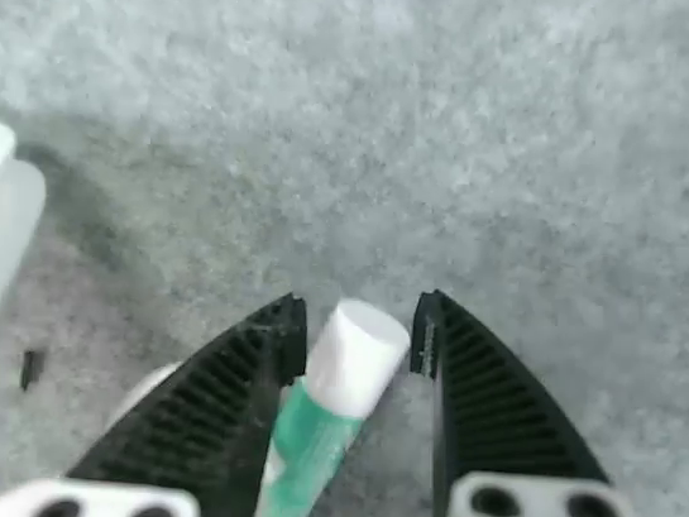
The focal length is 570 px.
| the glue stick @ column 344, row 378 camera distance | 136 mm |
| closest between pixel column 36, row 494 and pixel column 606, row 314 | pixel column 36, row 494 |
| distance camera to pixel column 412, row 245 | 142 mm |
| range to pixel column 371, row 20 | 127 mm |
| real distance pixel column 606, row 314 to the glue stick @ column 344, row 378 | 66 mm |
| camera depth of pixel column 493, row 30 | 125 mm |
